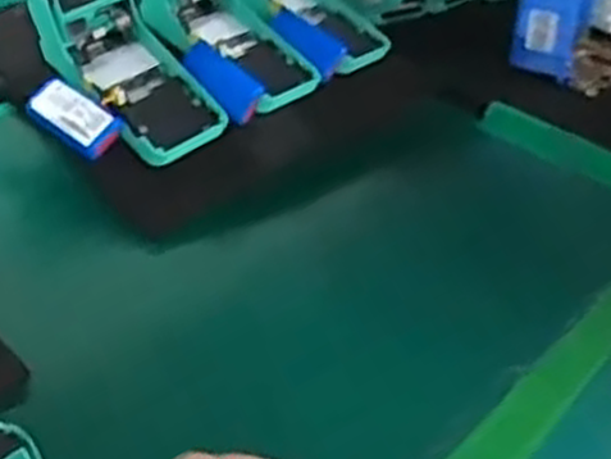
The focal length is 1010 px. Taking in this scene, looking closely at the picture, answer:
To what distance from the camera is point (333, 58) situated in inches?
33.16

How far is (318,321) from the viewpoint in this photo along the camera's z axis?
76.4 cm

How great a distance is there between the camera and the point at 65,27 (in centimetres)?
73.6

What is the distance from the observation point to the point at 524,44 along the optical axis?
3.285ft

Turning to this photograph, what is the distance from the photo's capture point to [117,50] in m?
0.79

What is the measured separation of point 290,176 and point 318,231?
46 mm

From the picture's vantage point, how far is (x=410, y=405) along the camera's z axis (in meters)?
0.76

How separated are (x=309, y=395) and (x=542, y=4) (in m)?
0.46

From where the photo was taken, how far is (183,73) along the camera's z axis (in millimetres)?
773

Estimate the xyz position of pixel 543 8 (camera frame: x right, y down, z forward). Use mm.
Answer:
(228, -214, 987)

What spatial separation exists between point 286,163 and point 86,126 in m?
0.15

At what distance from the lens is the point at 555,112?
3.258 feet

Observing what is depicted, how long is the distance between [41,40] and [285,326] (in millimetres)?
288

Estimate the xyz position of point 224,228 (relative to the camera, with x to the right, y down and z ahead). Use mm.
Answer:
(-60, -1, 747)

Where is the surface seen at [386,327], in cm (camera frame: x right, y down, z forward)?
(5.8, 7.1, 77.3)

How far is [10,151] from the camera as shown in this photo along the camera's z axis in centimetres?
76.1

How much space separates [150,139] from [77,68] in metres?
0.08

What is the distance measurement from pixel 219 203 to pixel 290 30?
0.19m
